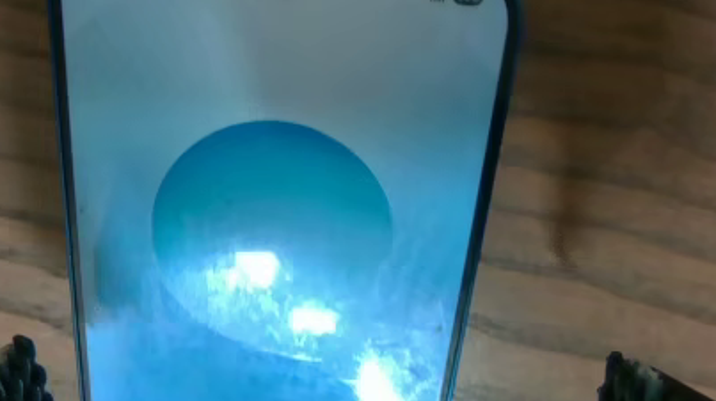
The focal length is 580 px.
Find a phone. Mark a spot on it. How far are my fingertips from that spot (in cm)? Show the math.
Where the fingertips would meet: at (320, 392), depth ≈ 9.5 cm
Phone: at (283, 73), depth ≈ 9.4 cm
Forward = object depth − fingertip depth = 9.4 − 9.5 = -0.1 cm
Right of the fingertips ≈ -0.6 cm
Down from the fingertips ≈ -5.2 cm
Total distance = √(forward² + right² + down²) = √((-0.1)² + (-0.6)² + (-5.2)²) = 5.2 cm
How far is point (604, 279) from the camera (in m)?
0.12
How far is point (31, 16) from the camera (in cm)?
10.0
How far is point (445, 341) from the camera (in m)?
0.11
